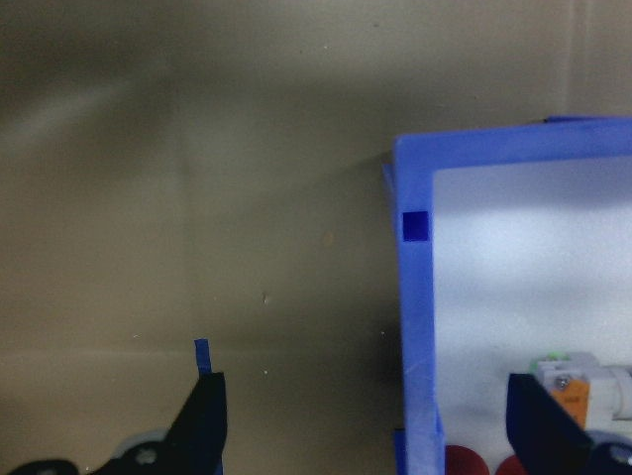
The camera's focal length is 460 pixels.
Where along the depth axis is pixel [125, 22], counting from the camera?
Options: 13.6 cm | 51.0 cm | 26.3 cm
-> 26.3 cm
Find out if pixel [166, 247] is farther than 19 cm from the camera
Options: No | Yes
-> Yes
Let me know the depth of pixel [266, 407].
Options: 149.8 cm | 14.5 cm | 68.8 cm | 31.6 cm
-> 31.6 cm
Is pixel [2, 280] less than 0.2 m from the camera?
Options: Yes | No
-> No
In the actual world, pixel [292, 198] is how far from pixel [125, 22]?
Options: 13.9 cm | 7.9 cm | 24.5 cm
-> 13.9 cm
